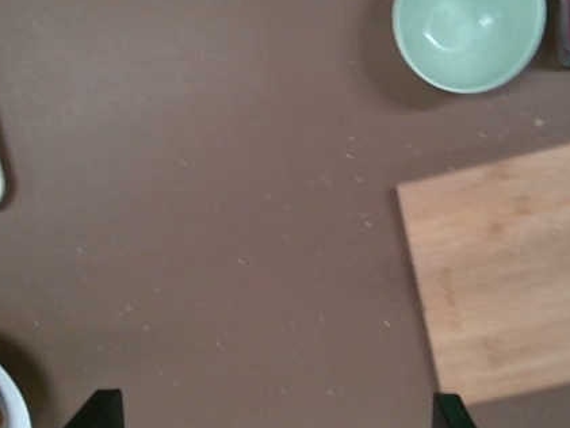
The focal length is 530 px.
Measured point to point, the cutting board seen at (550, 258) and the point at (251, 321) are 11.9 inches apart.
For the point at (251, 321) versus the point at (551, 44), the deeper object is the point at (251, 321).
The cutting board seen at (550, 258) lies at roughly 19.2 inches from the camera.
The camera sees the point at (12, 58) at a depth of 19.9 inches.
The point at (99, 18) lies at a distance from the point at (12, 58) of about 3.6 inches.
